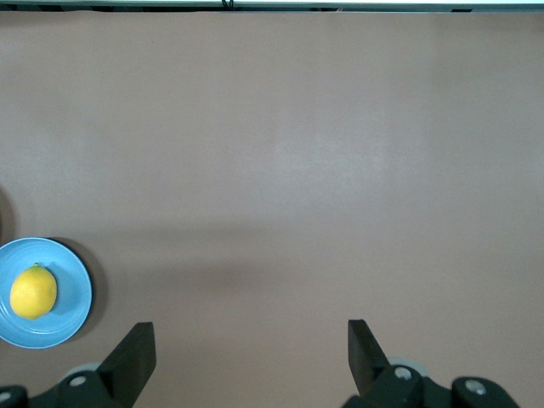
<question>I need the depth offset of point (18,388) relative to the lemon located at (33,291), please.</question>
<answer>Approx. -43.6 centimeters.</answer>
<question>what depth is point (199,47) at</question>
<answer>Approx. 58.3 centimeters.</answer>
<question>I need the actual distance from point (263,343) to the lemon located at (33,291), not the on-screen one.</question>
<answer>Approx. 39.7 centimeters.</answer>
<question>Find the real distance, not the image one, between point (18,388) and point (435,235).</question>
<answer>Approx. 61.7 centimeters.</answer>
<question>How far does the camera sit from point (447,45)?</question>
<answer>Approx. 58.1 centimeters.</answer>
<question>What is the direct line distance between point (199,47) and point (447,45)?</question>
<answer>Approx. 44.3 centimeters.</answer>
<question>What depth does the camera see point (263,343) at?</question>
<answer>Approx. 59.9 centimeters.</answer>
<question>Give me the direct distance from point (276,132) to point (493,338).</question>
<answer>Approx. 54.8 centimeters.</answer>
